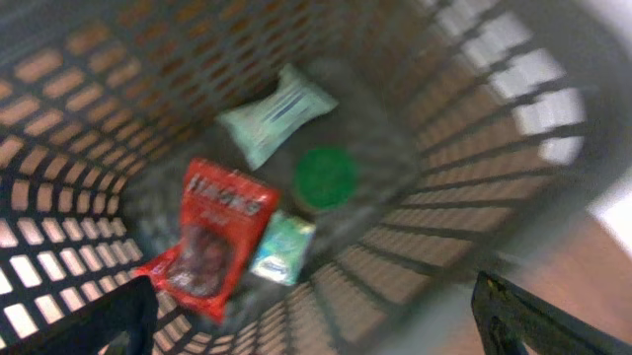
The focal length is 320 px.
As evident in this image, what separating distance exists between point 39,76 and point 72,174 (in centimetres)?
12.1

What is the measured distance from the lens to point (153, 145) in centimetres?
36.9

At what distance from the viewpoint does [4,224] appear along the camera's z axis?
0.25 meters

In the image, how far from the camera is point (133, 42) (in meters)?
0.24

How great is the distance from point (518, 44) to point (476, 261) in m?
0.17

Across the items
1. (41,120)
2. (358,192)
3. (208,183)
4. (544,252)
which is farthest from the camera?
(358,192)

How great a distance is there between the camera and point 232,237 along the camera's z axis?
1.238ft

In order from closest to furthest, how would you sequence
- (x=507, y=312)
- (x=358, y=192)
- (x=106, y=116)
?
1. (x=507, y=312)
2. (x=106, y=116)
3. (x=358, y=192)

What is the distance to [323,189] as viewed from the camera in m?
0.35

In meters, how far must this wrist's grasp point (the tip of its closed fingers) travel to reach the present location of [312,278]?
0.30

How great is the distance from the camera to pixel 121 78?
263 millimetres

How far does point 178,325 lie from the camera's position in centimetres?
34.3

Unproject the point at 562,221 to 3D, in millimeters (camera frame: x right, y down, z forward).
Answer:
(137, 24, 178)

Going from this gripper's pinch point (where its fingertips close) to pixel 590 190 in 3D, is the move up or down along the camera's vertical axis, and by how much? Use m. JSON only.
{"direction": "up", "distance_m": 0.026}

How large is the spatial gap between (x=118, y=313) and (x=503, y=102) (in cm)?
29.5

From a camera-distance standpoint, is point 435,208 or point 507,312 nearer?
point 507,312

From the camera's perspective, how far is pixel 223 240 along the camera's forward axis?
0.37m

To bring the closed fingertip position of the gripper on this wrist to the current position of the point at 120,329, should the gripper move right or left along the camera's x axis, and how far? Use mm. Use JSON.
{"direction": "left", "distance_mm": 49}

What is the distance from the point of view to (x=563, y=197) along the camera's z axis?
7.35 inches

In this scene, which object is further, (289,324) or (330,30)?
(330,30)

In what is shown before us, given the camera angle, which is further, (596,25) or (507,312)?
(596,25)

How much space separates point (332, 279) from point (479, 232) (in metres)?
0.17

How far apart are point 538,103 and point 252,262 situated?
0.33m

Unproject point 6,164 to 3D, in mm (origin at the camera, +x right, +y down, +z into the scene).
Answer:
(-244, -11, 249)

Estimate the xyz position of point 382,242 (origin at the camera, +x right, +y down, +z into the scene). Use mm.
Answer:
(68, 66, 333)

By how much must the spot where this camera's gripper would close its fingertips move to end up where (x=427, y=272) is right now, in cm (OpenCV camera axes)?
(7.3, 2.8, 11.4)

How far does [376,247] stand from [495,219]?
5.42 inches
